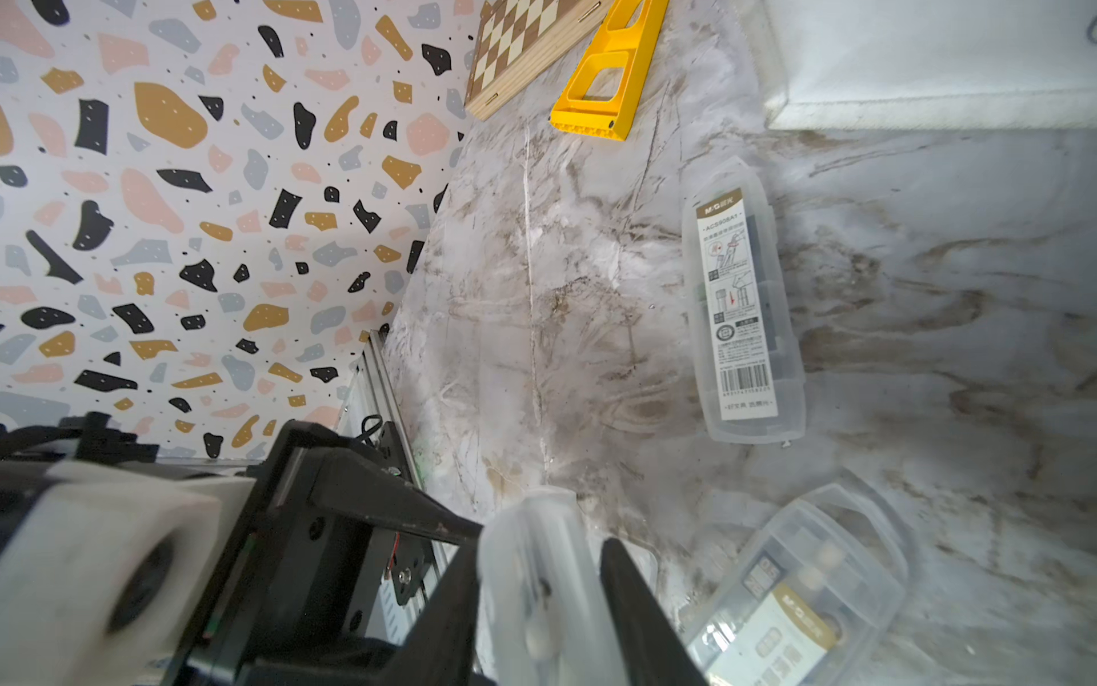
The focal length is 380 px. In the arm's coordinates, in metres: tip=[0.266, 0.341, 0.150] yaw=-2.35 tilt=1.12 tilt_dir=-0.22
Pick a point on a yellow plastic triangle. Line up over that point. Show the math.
Yellow plastic triangle: at (623, 46)
Where the gripper would land: (755, 543)
Offset right in the image ≈ -0.021 m
Offset up in the image ≈ 0.324 m
Image right, in the arm's axes = (cos(yaw), sin(yaw)) = (cos(-2.35), sin(-2.35)) = (-0.703, -0.711)
Image up, in the arm's axes = (-sin(yaw), cos(yaw)) = (0.711, -0.703)
Move = offset right × image right + offset up × image up = -0.021 × (-0.703, -0.711) + 0.324 × (0.711, -0.703) = (0.245, -0.213) m
New position = tip + move = (0.266, 0.341) + (0.245, -0.213) = (0.511, 0.128) m
Length of the move = √(0.245² + (-0.213)²) = 0.325 m
Already lined up (within 0.02 m)? 0.325 ≥ 0.02, so no
